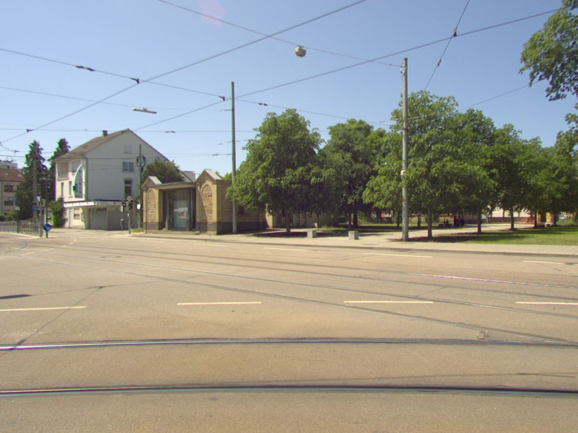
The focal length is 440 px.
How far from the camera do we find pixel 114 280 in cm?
1188

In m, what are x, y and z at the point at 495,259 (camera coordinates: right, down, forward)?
(8.17, 1.65, 16.73)

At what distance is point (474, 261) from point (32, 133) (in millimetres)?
19204

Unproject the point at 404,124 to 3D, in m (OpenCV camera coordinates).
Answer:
(6.69, -5.17, 24.71)

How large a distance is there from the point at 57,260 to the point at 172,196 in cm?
2316

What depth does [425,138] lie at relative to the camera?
77.6 ft

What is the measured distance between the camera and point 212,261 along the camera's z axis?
17.2 meters

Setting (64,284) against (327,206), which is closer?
(64,284)

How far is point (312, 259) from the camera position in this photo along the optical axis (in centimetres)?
1711

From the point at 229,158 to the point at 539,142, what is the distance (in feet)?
106

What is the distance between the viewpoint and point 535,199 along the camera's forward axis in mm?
36655

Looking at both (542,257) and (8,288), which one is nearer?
(8,288)

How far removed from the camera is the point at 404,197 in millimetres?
24600

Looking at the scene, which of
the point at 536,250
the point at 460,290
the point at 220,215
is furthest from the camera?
the point at 220,215

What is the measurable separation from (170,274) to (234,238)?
922 inches

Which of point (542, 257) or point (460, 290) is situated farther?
point (542, 257)

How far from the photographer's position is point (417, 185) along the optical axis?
2381 centimetres

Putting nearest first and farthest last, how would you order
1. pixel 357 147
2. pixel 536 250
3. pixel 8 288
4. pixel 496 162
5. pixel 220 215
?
pixel 8 288
pixel 536 250
pixel 496 162
pixel 220 215
pixel 357 147

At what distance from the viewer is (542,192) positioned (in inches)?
1398

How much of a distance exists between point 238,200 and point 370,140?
65.3 ft

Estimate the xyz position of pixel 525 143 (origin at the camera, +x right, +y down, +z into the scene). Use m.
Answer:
(17.43, -5.21, 30.89)

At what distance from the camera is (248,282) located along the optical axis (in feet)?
36.3

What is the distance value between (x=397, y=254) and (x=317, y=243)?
9.77 metres
